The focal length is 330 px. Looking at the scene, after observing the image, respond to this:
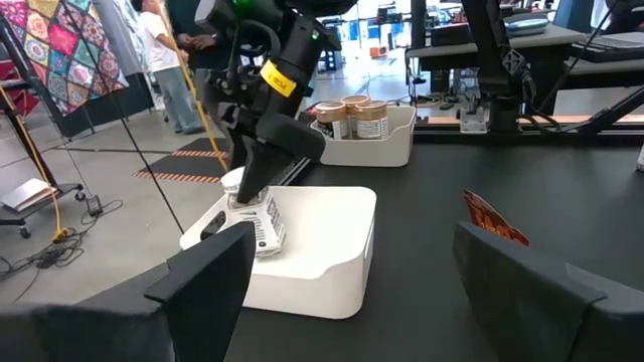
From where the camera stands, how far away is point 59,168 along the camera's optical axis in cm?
337.8

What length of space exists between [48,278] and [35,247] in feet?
1.513

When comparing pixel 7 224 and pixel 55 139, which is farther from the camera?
pixel 55 139

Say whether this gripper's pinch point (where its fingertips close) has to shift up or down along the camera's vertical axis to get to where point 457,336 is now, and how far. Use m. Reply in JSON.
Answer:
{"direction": "down", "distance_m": 0.119}

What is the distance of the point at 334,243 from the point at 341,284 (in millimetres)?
97

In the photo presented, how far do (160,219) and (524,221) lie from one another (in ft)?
7.575

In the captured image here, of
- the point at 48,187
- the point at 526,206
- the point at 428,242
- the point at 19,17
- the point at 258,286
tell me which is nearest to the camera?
the point at 258,286

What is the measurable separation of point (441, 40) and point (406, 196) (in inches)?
27.73

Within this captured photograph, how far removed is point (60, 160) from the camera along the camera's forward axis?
3.622 meters

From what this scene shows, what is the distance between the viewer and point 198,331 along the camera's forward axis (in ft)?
0.229

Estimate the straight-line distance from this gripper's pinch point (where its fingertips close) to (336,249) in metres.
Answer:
0.292

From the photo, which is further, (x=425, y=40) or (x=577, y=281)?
(x=425, y=40)

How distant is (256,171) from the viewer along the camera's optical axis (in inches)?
13.46

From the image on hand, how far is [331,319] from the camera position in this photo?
12.95 inches

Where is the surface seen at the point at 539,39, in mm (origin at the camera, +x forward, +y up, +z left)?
(868, 389, -579)

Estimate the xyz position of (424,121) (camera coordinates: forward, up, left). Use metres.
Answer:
(0.789, 0.153, -0.241)

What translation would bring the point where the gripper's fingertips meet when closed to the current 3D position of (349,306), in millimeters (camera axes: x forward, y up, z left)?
(208, -100, -14)

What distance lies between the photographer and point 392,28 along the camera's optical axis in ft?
14.902

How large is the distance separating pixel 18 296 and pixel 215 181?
1.326 metres

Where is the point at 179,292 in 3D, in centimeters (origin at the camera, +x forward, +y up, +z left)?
(6.2, -2.1, 2.8)

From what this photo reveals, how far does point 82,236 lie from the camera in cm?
217.3

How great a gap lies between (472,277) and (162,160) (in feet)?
11.690

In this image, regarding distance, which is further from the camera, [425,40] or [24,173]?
[24,173]

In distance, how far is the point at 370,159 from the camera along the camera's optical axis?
619 mm

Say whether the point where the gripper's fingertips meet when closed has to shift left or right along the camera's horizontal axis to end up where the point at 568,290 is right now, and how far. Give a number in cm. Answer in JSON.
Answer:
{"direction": "right", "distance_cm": 3.7}

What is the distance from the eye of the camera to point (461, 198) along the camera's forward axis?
49.5 centimetres

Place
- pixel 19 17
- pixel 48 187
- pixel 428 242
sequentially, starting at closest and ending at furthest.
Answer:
pixel 428 242, pixel 48 187, pixel 19 17
